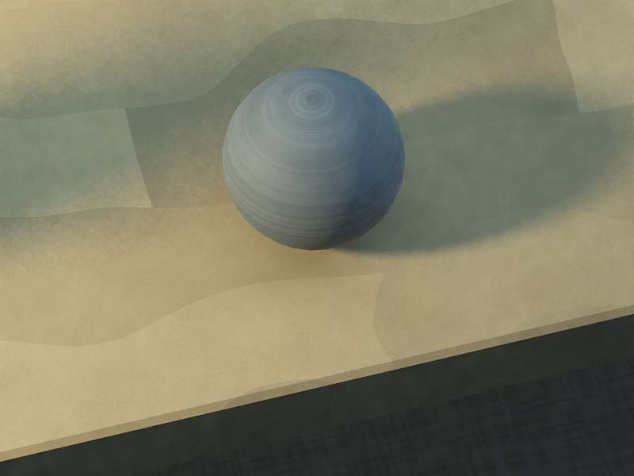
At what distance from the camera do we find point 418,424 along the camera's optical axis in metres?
1.388

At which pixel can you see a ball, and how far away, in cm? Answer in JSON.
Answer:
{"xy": [313, 158], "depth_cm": 54.8}

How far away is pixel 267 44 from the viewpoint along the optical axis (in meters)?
0.643

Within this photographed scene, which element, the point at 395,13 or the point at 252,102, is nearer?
the point at 252,102

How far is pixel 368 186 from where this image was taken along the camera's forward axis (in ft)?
1.822

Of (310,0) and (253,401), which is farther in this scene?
(310,0)

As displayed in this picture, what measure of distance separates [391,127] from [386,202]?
0.023 meters

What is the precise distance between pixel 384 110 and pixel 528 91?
0.082 meters

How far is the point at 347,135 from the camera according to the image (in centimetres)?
55.1

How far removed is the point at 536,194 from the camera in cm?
60.2

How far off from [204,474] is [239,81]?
2.527ft

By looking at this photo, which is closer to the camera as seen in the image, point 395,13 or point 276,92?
point 276,92

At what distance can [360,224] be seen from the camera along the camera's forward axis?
56.4 cm

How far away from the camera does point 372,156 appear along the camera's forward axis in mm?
554

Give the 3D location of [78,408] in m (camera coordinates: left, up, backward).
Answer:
(0.072, -0.051, -0.558)

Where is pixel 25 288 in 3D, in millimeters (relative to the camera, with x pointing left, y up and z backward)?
(92, -16, -584)

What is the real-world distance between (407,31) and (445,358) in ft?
0.436

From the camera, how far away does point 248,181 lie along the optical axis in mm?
558
